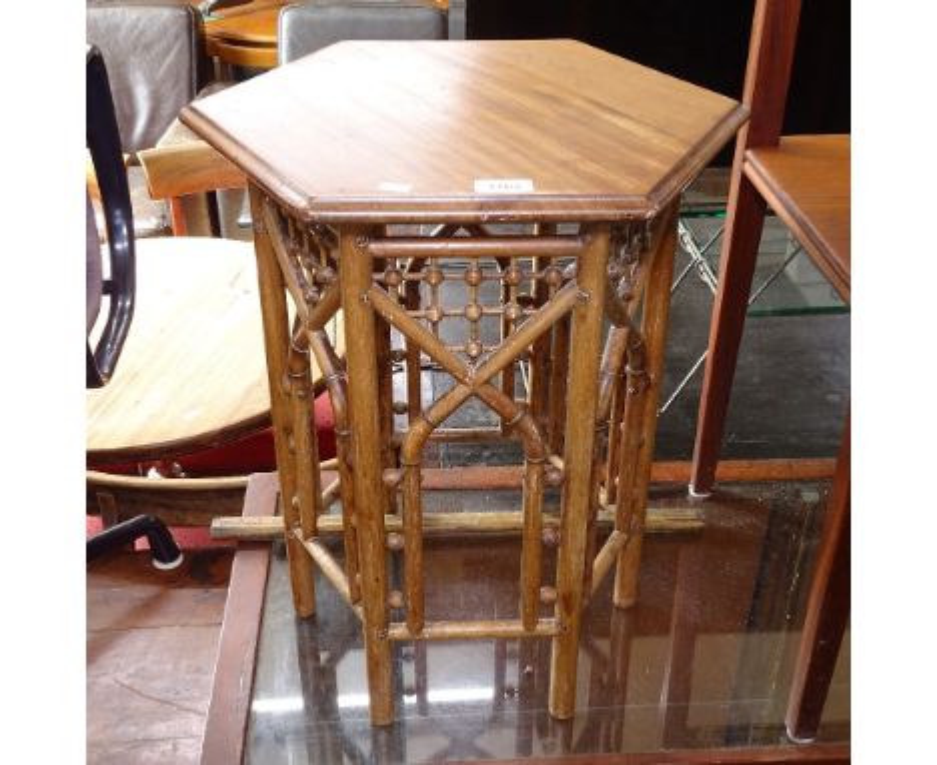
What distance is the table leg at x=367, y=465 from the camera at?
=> 1.543 m
